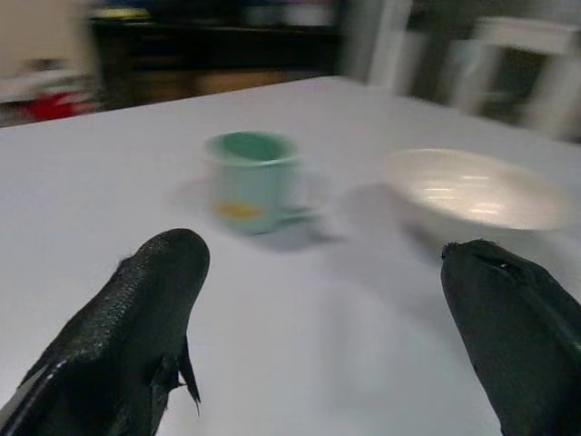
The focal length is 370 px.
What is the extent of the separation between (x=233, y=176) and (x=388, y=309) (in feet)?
0.546

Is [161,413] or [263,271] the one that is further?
[263,271]

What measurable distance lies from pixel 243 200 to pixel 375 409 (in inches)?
7.59

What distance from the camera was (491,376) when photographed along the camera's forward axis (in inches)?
3.04

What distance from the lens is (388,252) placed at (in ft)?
1.137

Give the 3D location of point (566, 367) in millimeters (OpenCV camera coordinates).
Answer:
(45, 25, 61)

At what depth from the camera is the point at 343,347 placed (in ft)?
0.824

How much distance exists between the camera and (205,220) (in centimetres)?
36.3

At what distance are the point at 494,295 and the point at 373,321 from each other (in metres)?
0.206

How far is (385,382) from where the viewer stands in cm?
23.1

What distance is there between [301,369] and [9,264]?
0.796 ft

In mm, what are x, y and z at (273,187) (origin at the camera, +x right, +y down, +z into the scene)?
(-17, -26, 327)

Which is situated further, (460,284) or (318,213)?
(318,213)

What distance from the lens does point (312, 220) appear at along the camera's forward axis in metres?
0.382

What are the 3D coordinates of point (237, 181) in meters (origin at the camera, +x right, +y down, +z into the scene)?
(-0.048, -0.031, 0.317)

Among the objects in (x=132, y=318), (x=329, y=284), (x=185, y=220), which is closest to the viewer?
(x=132, y=318)

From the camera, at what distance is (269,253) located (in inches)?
13.03

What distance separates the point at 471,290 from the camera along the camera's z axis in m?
0.085

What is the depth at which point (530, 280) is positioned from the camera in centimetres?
7.1

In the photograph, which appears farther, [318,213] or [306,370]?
[318,213]

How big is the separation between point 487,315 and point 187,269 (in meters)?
0.066

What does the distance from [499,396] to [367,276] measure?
9.58 inches

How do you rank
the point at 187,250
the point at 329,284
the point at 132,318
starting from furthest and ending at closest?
the point at 329,284 → the point at 187,250 → the point at 132,318
